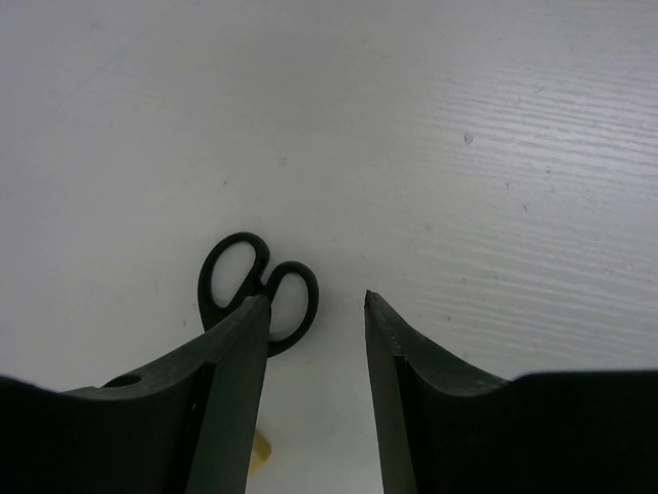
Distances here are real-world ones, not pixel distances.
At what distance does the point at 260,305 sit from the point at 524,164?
0.445 feet

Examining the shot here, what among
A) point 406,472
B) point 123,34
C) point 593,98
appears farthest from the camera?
point 123,34

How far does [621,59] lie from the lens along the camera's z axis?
0.173 metres

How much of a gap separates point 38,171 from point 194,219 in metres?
0.105

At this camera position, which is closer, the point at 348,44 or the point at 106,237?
the point at 348,44

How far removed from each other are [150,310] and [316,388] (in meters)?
0.103

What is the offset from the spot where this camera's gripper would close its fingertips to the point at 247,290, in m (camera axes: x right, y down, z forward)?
(-0.038, 0.002, 0.060)

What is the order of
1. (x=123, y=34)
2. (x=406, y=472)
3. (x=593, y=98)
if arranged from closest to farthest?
(x=406, y=472) < (x=593, y=98) < (x=123, y=34)

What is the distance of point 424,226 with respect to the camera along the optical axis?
0.641 ft

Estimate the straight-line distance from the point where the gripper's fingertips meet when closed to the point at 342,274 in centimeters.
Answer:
5.7

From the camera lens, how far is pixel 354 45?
0.195 m

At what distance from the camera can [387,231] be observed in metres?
0.199

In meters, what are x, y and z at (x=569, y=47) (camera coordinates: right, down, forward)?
(0.105, -0.089, 0.177)

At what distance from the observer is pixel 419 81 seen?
0.190 metres

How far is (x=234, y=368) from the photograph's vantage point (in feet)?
0.304

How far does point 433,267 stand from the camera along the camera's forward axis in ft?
0.642

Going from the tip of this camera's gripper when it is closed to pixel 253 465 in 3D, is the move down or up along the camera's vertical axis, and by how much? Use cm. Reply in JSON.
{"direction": "down", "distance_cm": 9.7}

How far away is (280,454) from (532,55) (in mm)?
234

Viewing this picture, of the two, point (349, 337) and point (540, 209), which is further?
point (349, 337)

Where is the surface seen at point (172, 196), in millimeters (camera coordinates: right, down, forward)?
(-87, -29, 221)

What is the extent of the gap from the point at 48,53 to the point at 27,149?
0.057m

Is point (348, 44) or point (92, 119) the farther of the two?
point (92, 119)

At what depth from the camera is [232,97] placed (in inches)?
8.25

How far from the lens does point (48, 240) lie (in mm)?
240

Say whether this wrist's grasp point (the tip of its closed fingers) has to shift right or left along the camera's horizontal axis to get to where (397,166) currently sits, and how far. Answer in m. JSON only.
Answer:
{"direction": "right", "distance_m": 0.037}

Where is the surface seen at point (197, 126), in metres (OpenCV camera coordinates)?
(-0.071, -0.066, 0.215)
